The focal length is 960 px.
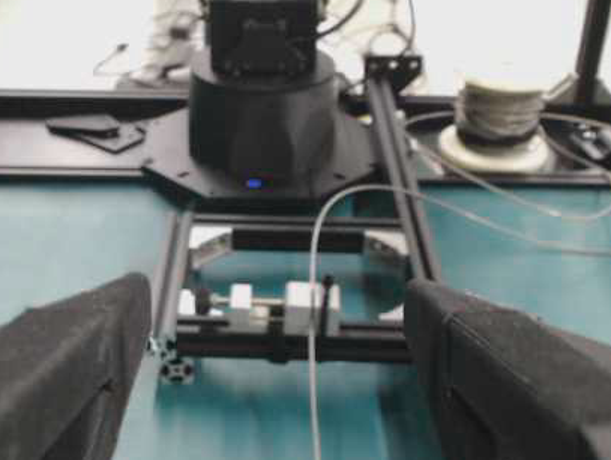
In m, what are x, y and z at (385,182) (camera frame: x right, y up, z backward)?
(0.065, 0.039, -0.788)

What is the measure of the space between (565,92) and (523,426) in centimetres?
91.4

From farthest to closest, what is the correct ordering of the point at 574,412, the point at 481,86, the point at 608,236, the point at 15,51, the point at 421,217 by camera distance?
the point at 15,51, the point at 481,86, the point at 608,236, the point at 421,217, the point at 574,412

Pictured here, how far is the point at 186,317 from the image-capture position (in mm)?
570

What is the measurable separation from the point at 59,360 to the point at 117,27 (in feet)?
9.997

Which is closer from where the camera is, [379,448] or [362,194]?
[379,448]

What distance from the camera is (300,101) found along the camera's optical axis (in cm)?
75.8

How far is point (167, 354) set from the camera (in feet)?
1.857

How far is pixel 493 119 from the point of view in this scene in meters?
0.858

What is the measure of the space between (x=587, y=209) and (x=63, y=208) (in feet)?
1.403

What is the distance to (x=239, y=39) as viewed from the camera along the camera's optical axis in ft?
2.432

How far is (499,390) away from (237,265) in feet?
1.916

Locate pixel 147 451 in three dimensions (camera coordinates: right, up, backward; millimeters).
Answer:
(-87, -123, -524)

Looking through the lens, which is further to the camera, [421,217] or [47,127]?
[47,127]

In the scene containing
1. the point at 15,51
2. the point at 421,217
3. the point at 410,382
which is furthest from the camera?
the point at 15,51

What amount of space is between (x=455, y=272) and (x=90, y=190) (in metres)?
0.304

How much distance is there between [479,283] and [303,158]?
182 mm

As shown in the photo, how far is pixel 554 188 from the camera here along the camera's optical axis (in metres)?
0.829

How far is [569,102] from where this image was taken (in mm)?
953

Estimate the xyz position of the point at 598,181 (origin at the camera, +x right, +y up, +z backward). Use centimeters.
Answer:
(25.1, 4.2, -83.5)

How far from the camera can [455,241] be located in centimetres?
74.4

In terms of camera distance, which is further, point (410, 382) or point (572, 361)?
point (410, 382)

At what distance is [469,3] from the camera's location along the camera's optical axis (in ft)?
9.069
